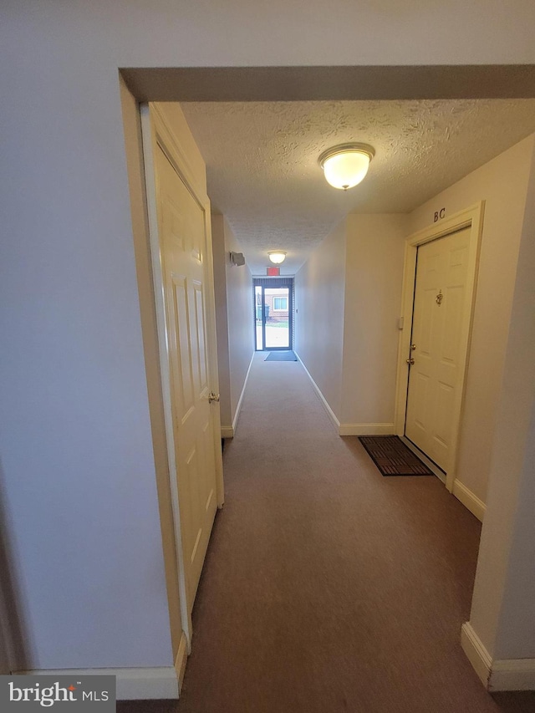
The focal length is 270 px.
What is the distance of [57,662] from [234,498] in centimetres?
125

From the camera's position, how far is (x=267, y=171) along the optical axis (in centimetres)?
186

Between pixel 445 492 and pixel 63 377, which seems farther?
pixel 445 492

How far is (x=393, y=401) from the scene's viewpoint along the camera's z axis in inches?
123

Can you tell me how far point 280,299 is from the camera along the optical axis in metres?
8.65

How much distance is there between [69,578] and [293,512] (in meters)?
1.40

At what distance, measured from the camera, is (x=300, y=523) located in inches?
73.9

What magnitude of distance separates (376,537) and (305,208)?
9.02 feet

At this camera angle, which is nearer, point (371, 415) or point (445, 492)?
point (445, 492)

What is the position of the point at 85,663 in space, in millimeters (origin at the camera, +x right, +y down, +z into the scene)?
(-675, 1138, 1012)

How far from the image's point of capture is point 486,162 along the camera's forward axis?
1801 millimetres

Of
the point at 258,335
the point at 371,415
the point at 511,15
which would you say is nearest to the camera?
the point at 511,15

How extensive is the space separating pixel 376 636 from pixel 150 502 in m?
1.21

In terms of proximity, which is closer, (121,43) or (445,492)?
(121,43)

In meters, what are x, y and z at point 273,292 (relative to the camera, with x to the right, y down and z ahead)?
(0.20, -2.00, 8.56)

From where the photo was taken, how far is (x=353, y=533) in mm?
1794

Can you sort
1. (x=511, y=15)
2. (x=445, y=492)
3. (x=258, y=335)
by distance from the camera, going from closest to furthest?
(x=511, y=15)
(x=445, y=492)
(x=258, y=335)

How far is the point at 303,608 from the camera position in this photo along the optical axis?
4.41 feet

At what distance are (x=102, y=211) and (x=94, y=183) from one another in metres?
0.07

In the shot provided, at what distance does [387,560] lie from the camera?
5.24ft

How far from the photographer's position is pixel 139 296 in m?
0.82

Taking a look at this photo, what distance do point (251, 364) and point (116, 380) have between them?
5.87 metres

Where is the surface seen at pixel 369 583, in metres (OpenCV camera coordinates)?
(0.55, 1.22, 1.46)
